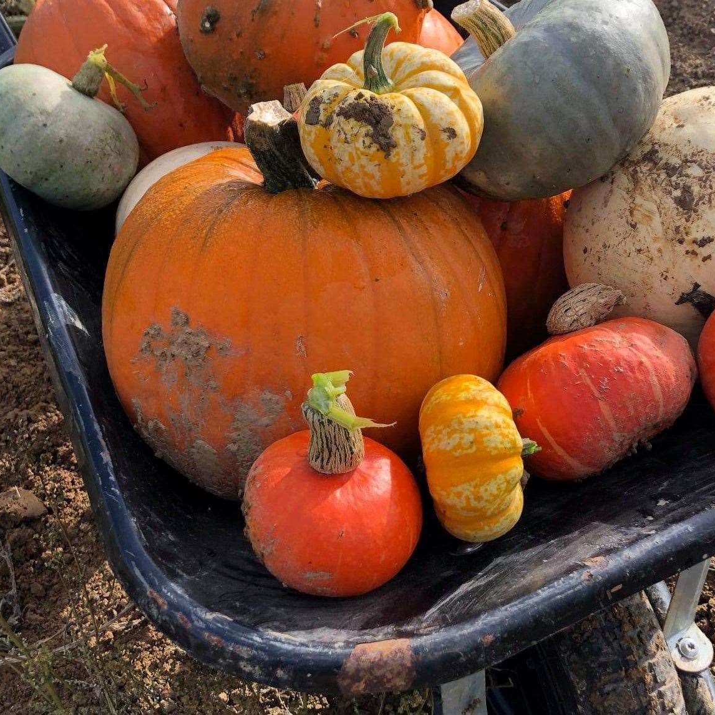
- the yellow and white striped gourd at column 389, row 118 → the grey-green squash at column 57, row 132 length (mm): 346
- depth reading for the yellow and white striped gourd at column 389, row 118 (mm): 778
- nearer item, the grey-green squash at column 57, row 132 vs the large orange pumpkin at column 289, row 306: large orange pumpkin
- sensor-to-point at column 120, row 25 distance (mm): 1063
- measured depth of the point at column 156, row 402 (mm): 851
- the point at column 319, row 410 range from camera (mm): 725
- the point at column 319, row 410 to the large orange pumpkin at column 289, row 306 dist (mm): 122
- distance camera to the point at column 246, row 215 (mm): 834
